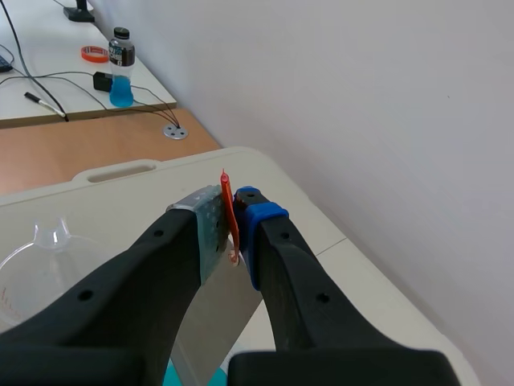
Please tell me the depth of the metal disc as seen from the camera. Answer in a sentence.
I'd estimate 0.961 meters.

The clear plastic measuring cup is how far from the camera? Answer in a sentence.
It's roughly 0.300 meters from the lens.

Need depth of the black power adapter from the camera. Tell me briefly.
0.972 meters from the camera.

